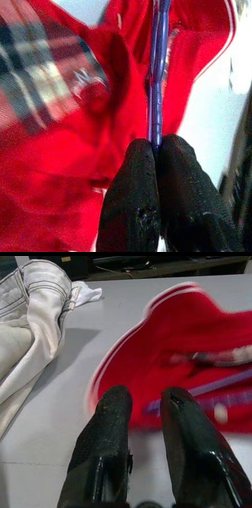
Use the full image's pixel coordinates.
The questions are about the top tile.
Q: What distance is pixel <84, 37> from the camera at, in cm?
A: It's about 17.4 cm away.
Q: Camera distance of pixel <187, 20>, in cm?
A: Close to 24.0 cm.
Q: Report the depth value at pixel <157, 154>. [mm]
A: 89 mm or so.
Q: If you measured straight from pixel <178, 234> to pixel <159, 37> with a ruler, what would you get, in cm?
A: ~7.6 cm
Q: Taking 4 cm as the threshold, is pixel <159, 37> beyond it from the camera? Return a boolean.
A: true
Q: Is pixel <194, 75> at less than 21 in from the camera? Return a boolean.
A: true
